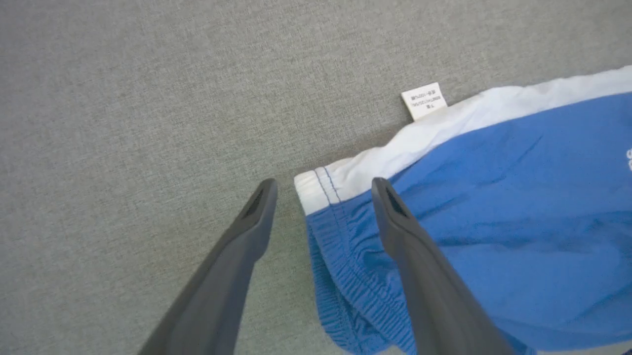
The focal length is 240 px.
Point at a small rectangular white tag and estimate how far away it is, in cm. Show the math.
Position in the image: (424, 101)
Edges: (407, 107), (441, 91)
Size in pixels = √((441 - 407)² + (107 - 91)²) = 38 px
Real size ≈ 2.4 cm
Depth = focal length × real size / size in pixels = 240 × 2.4 / 38 = 15.2 cm
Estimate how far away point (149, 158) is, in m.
0.14
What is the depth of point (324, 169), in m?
0.14
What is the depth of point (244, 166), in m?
0.14
